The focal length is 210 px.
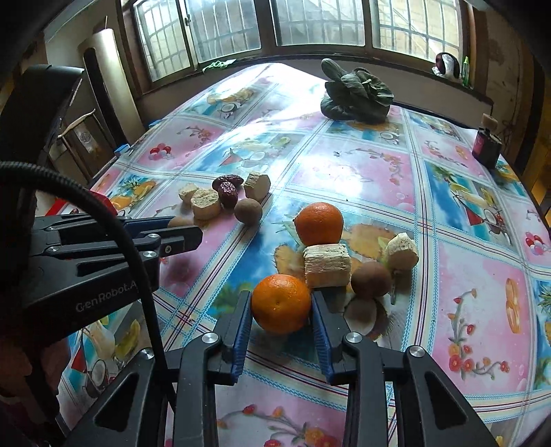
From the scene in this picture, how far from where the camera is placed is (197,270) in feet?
0.515

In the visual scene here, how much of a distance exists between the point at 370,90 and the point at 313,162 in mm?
242

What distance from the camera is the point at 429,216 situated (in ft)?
0.532

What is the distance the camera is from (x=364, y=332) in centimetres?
11.5

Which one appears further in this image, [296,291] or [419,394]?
[296,291]

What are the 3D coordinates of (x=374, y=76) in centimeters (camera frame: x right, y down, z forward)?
(20.7, -35.9, 31.1)

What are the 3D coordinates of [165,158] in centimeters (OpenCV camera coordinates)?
(-18.8, -14.6, 30.3)

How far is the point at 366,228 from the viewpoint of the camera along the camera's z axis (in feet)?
0.536

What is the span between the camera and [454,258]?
0.433 ft

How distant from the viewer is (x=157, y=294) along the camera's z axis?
0.147m

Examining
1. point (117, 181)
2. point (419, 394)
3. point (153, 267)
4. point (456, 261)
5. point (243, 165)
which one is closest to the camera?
point (419, 394)

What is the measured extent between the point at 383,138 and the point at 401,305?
0.862 ft

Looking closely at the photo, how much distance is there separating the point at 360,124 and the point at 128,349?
425mm

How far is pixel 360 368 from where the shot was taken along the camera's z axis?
60 mm

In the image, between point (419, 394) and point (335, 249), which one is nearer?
point (419, 394)

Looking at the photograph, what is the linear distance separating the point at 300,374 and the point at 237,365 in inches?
2.07

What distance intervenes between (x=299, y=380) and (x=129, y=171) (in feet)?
1.305

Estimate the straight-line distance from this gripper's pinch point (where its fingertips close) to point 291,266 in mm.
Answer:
31

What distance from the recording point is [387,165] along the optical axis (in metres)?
0.216

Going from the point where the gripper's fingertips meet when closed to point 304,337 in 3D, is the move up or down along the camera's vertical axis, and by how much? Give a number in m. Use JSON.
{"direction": "down", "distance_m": 0.020}

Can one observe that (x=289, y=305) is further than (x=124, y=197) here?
No

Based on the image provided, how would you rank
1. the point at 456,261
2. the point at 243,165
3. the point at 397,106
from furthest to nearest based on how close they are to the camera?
the point at 397,106 → the point at 243,165 → the point at 456,261

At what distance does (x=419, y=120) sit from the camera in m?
0.326

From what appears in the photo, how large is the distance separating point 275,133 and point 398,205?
216 mm

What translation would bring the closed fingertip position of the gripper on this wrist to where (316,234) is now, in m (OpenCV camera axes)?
(0.024, -0.043, 0.007)

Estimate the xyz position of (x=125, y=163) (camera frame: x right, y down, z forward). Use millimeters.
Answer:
(-286, -152, 303)

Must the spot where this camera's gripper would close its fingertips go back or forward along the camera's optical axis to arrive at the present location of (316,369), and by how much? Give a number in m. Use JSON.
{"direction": "back", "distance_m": 0.024}
